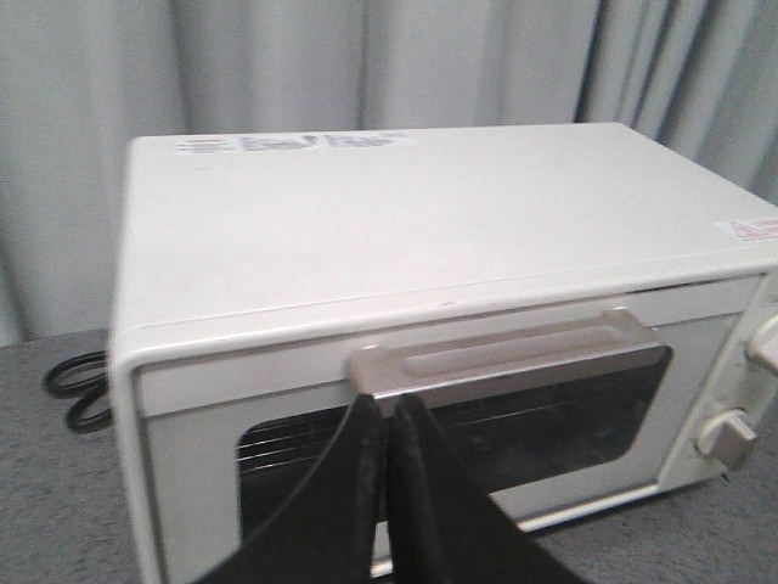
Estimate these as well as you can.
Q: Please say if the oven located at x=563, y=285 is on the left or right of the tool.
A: Right
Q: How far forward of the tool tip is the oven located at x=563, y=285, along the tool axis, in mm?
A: About 140 millimetres
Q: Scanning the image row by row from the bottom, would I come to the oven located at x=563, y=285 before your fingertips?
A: No
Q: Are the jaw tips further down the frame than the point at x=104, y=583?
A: No
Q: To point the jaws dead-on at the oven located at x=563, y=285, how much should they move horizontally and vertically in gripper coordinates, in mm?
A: 77 millimetres right, 26 millimetres down
